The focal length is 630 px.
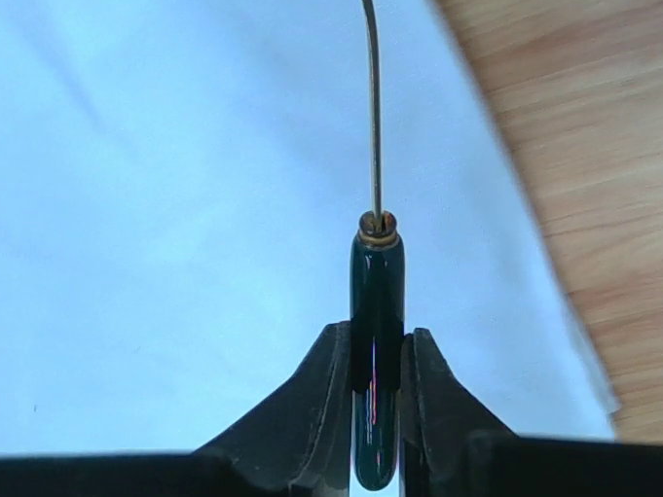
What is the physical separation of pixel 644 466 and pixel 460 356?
0.230 meters

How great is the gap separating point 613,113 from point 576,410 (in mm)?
124

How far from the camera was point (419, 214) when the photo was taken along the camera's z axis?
23.4 centimetres

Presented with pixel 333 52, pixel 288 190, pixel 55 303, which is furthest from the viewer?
pixel 55 303

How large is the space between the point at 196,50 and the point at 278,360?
0.136 metres

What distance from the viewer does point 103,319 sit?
30.6 centimetres

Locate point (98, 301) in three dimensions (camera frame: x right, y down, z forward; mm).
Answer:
(-109, 25, 302)

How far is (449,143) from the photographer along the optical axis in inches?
8.62

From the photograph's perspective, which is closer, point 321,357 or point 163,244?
point 321,357

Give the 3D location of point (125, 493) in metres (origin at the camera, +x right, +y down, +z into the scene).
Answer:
(-0.011, 0.013, 0.033)

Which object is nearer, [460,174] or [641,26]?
[641,26]

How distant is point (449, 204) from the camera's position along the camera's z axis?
0.229 meters

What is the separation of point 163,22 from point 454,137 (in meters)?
0.112

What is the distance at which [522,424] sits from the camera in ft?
0.863

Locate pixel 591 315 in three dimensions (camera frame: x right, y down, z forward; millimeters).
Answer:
(99, 26, 232)

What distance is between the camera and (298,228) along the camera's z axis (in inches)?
9.94

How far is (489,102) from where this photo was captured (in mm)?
209

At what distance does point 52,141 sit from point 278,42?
0.366ft

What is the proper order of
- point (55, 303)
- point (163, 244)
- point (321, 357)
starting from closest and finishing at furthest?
point (321, 357), point (163, 244), point (55, 303)

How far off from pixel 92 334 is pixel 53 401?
6.2 centimetres

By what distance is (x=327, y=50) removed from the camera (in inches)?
8.55

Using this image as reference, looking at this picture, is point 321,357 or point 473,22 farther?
point 473,22

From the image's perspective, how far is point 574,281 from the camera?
228mm
